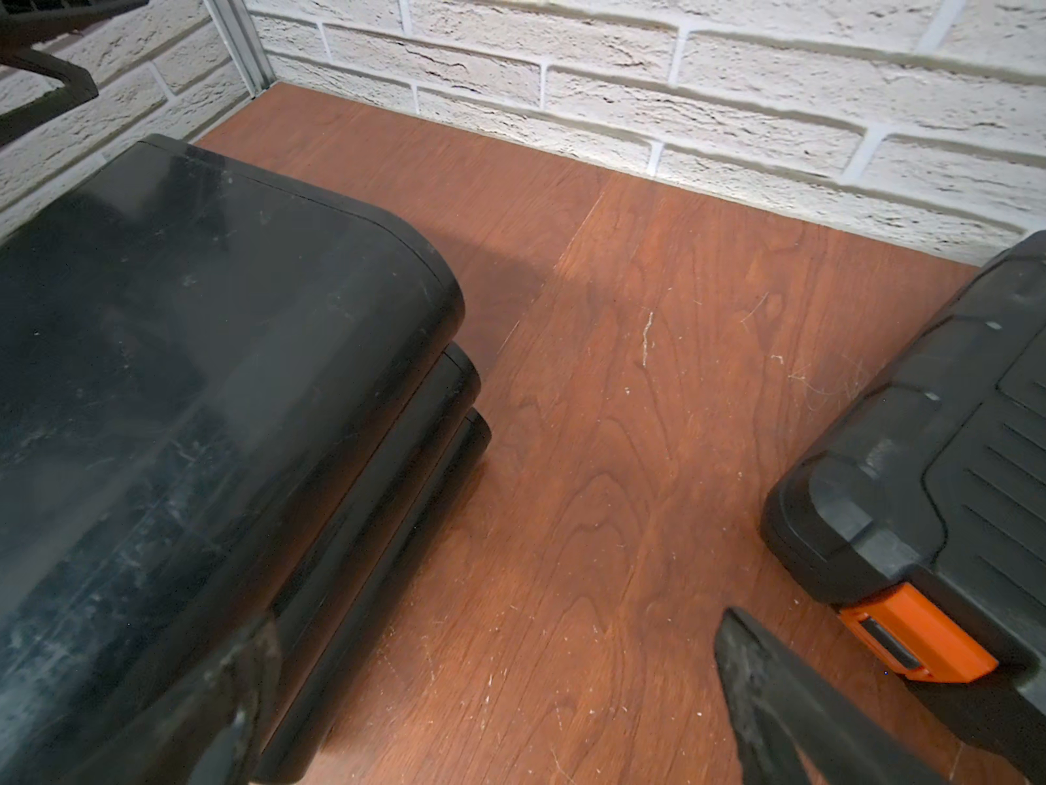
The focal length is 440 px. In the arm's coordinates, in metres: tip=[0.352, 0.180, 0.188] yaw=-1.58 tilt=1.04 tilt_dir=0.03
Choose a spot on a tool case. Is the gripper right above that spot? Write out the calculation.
Tool case: pixel (960, 513)
Going straight down, the gripper lands at: (522, 672)
Error right in the picture ≈ 0.198 m
Error up in the picture ≈ 0.056 m
Picture right, in the arm's axes = (cos(yaw), sin(yaw)) = (cos(-1.58), sin(-1.58)) = (-0.009, -1.000)
Picture up, in the arm's axes = (-sin(yaw), cos(yaw)) = (1.000, -0.009)
Move = error right × picture right + error up × picture up = 0.198 × (-0.009, -1.000) + 0.056 × (1.000, -0.009) = (0.054, -0.199) m
Goal = tip + move = (0.352, 0.180) + (0.054, -0.199) = (0.406, -0.019) m
Length of the move = √(0.054² + (-0.199)²) = 0.206 m
Lined up (within 0.02 m)? 0.206 ≥ 0.02, so no
